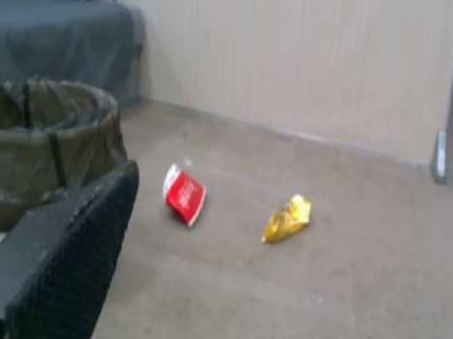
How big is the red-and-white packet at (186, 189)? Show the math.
Real span ≈ 8.5 cm
Edge pixels: (172, 207), (194, 179)
Span in pixels = √((194 − 172)² + (207 − 179)²) = 36 px
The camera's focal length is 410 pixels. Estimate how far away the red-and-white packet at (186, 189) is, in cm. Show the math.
Depth = focal length × real span ÷ span in pixels = 410 × 8.5 ÷ 36 = 96.8 cm
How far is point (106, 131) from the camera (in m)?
0.647
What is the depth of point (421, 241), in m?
1.045
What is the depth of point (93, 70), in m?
1.302
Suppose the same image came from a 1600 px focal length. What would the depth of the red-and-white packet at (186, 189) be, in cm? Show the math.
Depth = focal length × real span ÷ span in pixels = 1600 × 8.5 ÷ 36 = 377.8 cm
